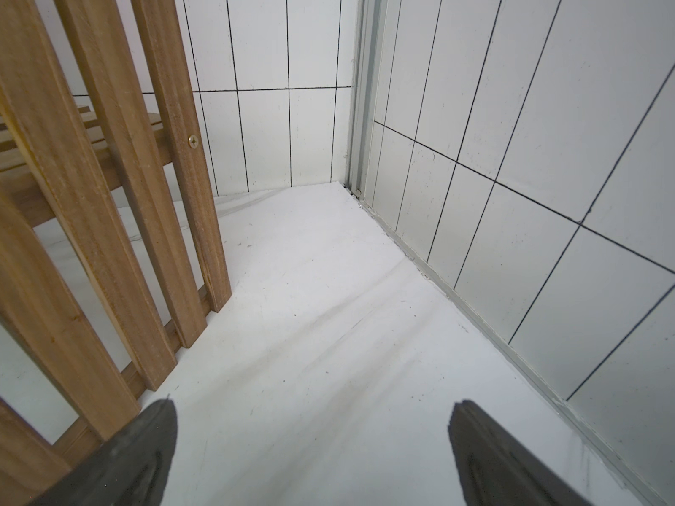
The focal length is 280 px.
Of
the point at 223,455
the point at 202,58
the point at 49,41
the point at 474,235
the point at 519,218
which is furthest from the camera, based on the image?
the point at 202,58

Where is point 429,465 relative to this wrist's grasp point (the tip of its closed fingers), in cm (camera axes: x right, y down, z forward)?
(6.1, 6.7, 7.7)

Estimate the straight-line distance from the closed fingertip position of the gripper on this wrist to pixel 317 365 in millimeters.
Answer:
127

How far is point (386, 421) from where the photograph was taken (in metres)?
0.19

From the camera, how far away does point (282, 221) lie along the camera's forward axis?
1.272 feet

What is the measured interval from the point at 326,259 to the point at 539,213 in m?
0.20

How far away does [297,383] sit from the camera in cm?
20.5

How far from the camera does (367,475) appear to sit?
0.17 m

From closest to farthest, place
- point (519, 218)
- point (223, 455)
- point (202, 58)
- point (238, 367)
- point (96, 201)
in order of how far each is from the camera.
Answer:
point (96, 201) → point (223, 455) → point (238, 367) → point (519, 218) → point (202, 58)

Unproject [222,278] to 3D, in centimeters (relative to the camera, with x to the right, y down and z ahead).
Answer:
(-10.4, 2.2, 24.4)

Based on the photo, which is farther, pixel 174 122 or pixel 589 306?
pixel 589 306

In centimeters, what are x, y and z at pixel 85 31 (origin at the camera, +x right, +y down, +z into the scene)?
(-10.7, -8.8, 11.1)

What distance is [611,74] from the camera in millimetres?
205

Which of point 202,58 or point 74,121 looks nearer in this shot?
point 74,121

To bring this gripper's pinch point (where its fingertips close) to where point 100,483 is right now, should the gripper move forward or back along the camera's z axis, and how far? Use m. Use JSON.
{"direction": "back", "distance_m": 0.037}

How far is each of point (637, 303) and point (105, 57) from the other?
0.34 meters

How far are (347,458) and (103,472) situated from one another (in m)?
0.14

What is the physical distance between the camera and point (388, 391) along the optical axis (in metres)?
0.21

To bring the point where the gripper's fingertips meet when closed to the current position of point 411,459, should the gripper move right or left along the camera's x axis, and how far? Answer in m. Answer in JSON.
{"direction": "right", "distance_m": 0.051}

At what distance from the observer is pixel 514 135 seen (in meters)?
0.27

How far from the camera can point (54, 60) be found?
103 millimetres

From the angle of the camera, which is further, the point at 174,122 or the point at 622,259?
the point at 622,259

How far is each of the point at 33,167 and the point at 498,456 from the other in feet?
0.60

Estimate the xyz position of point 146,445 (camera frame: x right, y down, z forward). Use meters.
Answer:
(-0.053, 0.050, 0.074)

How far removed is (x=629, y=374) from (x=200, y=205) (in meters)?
0.33

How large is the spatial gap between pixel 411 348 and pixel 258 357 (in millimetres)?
124

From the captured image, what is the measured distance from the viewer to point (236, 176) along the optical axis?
468mm
